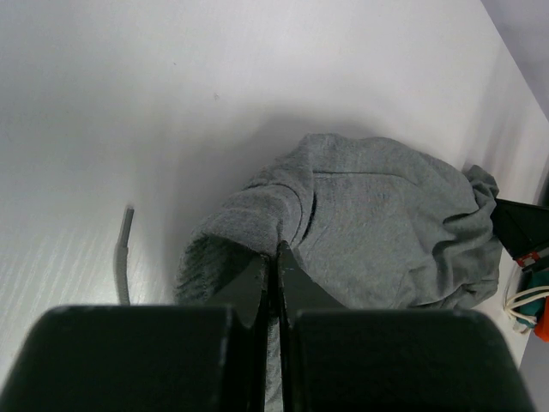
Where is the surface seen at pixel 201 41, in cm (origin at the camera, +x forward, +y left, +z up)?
(18.3, 4.2, 9.2)

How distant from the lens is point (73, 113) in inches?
6.06

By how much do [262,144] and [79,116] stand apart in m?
0.104

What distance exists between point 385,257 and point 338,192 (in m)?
0.093

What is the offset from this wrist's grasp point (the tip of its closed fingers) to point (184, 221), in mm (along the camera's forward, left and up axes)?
(47, 53, 11)

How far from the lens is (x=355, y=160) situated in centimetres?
24.3

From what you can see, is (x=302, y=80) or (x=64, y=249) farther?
(x=302, y=80)

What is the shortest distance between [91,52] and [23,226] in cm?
8.5

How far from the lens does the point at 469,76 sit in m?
0.353

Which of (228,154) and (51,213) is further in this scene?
(228,154)

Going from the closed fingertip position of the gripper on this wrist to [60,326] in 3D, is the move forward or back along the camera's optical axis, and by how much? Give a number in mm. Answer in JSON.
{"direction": "back", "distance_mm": 115}

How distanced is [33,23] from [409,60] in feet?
0.884

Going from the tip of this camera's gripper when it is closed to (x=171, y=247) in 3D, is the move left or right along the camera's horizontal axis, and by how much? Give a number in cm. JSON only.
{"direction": "left", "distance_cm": 5.9}

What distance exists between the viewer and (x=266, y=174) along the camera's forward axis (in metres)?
0.195

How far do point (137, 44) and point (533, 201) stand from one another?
2.013 feet

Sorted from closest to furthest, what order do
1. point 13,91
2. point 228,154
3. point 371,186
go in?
point 13,91 → point 228,154 → point 371,186

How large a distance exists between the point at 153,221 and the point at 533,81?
1.661 feet

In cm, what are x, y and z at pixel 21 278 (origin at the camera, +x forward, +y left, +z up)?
(15.4, 11.9, -3.2)

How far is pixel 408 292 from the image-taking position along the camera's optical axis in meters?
0.326

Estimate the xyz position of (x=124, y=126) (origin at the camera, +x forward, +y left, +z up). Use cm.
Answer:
(16.8, 7.7, 4.1)

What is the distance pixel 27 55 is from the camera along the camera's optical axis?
14.0 cm

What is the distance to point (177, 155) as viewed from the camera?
18.7cm

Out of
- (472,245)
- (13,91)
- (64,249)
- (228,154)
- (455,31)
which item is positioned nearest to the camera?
(13,91)

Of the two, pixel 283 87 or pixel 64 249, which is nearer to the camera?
pixel 64 249

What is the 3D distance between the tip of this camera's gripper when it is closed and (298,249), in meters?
0.074

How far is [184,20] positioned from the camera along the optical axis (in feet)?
0.574

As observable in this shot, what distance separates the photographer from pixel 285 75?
21.9cm
